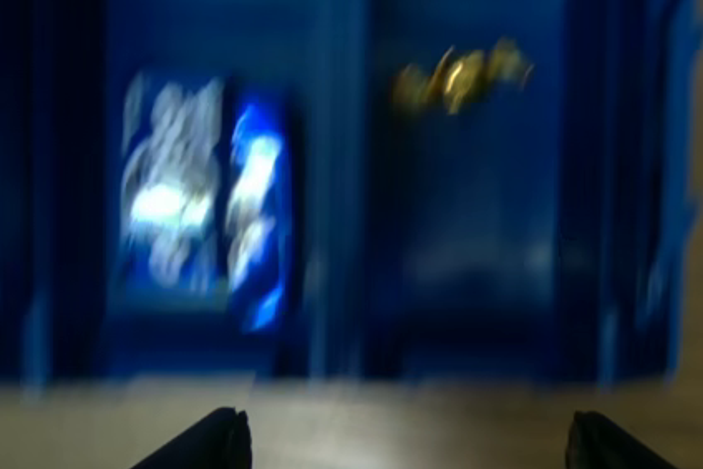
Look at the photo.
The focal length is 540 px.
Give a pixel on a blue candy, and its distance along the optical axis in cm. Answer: (203,193), 18.9cm
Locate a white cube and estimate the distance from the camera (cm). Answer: not in frame
